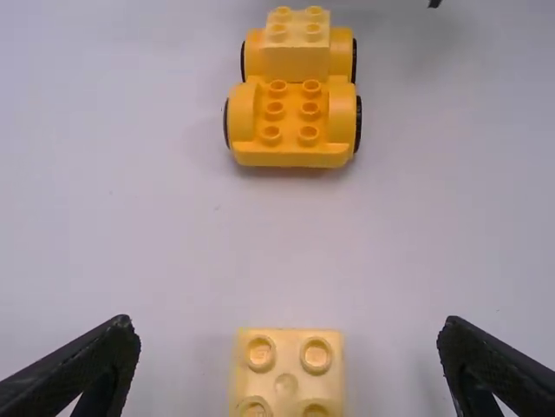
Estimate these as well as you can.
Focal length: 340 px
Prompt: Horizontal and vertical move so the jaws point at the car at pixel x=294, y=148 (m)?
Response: Right by 0.004 metres and up by 0.033 metres

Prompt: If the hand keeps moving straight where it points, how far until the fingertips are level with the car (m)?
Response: 0.072 metres

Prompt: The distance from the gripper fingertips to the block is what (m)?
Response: 0.014 metres

